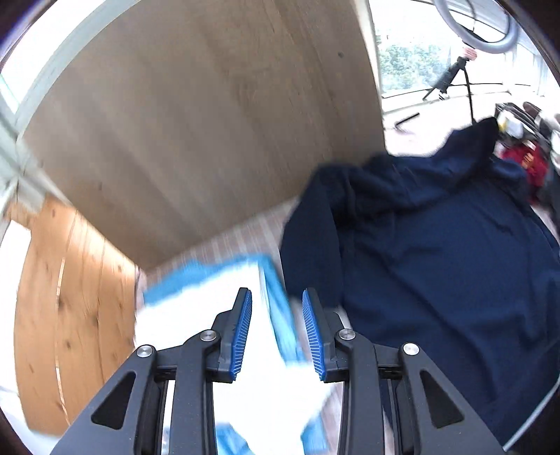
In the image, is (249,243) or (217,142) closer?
(217,142)

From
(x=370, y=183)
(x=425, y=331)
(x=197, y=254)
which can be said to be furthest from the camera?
(x=197, y=254)

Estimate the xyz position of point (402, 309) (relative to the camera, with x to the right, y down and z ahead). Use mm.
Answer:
(144, 87, 209)

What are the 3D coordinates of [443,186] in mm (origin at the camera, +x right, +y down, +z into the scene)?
(270, -79, 269)

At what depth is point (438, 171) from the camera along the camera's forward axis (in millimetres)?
268

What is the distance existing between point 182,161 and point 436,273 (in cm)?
37.3

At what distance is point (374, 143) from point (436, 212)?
144 mm

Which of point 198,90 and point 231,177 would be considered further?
point 231,177

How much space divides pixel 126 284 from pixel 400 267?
47.3 centimetres

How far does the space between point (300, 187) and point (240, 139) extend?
4.79 inches

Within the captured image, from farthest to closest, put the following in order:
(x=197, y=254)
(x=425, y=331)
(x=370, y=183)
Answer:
(x=197, y=254) > (x=370, y=183) > (x=425, y=331)

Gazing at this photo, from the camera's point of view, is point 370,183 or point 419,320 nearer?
point 419,320

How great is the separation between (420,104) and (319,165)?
0.377 m

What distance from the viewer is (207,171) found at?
288mm

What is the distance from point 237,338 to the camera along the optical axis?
2.99 inches

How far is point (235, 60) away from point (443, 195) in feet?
1.165

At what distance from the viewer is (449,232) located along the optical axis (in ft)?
0.772

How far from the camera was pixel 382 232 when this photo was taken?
27.7 centimetres

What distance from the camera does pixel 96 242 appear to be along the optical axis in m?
0.312

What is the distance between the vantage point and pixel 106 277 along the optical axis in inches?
11.94

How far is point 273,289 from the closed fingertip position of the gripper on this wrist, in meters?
0.123

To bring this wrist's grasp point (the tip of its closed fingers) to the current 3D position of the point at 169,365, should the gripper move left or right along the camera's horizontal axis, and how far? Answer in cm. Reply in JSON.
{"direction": "left", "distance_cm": 3.9}

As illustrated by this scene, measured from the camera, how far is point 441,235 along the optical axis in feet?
0.784

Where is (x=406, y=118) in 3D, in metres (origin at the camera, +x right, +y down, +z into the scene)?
(0.290, -0.262, 0.371)

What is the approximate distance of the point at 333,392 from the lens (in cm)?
17.0

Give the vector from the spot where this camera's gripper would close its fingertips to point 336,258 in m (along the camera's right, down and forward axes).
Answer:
(0.067, -0.007, 0.108)

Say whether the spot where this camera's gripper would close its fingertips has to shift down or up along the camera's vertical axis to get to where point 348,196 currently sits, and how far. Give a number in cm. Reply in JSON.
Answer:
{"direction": "up", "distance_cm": 8.6}
